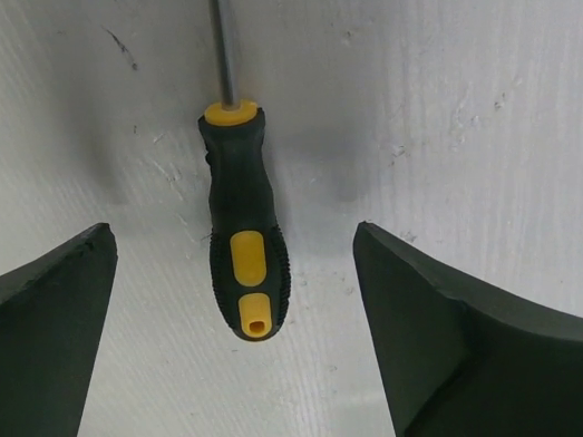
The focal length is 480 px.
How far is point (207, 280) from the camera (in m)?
0.179
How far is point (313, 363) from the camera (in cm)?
20.7
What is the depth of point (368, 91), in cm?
13.4
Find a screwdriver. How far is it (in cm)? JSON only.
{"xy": [251, 275], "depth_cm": 14.3}
